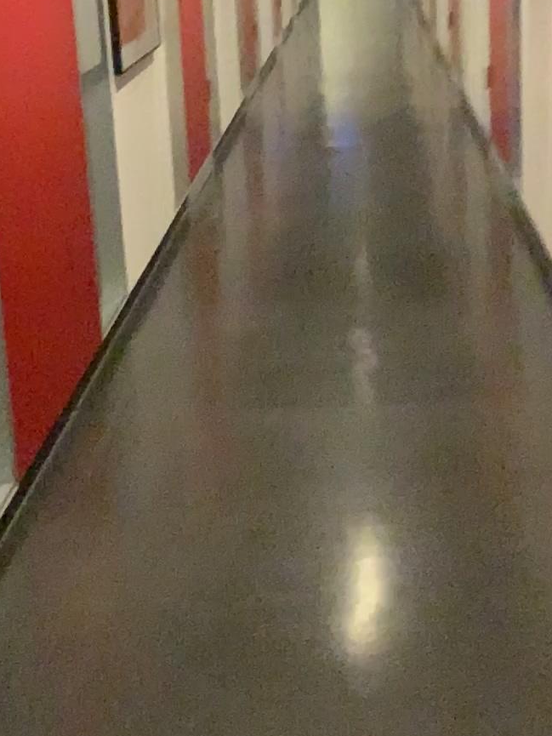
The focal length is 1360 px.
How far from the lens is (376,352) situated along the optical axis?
4.24 metres

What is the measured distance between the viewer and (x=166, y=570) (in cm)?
297

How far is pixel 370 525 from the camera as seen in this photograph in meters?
3.13

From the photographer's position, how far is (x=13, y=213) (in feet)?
10.8

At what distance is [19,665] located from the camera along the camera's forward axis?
264 centimetres

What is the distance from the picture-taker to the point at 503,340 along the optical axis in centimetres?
428

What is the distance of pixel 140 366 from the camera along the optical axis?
4230mm
